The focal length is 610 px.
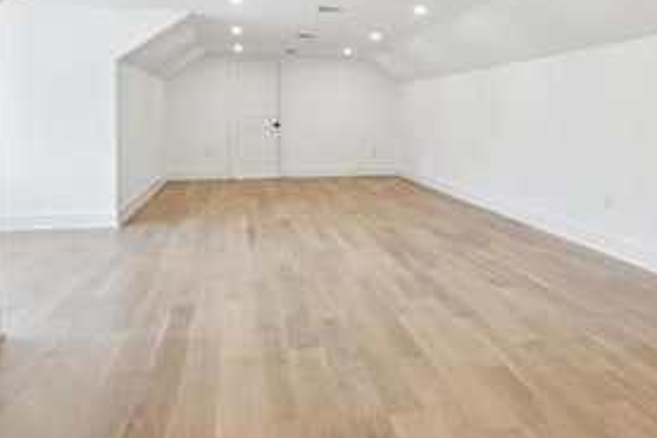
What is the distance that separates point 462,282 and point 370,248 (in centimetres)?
133

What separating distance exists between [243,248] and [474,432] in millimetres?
3682

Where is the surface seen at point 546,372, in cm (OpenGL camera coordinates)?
(103, -69, -286)

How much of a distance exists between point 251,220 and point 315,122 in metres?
4.61

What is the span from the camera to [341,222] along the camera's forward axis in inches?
273

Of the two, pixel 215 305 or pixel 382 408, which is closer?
pixel 382 408

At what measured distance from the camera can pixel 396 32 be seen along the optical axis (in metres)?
7.93

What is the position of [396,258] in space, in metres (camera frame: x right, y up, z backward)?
(0.61, -0.29, -5.20)

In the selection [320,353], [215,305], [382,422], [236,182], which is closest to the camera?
[382,422]

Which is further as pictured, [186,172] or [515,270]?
[186,172]

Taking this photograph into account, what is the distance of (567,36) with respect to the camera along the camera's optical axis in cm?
514

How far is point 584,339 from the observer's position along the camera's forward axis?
322 centimetres

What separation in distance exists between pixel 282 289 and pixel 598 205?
9.27 feet

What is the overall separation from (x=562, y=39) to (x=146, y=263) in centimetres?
415

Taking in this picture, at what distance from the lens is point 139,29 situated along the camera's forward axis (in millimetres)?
6511

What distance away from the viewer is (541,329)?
3.39 m

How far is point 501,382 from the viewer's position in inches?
110

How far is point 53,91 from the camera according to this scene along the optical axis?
21.9 feet

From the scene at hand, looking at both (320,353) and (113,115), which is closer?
(320,353)

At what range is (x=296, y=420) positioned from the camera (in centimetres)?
261

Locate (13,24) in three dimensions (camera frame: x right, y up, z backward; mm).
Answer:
(-3156, 2039, -6476)

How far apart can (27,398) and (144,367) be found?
476 mm

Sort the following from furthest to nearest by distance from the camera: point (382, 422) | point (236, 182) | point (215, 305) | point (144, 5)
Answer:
point (236, 182) > point (144, 5) > point (215, 305) > point (382, 422)
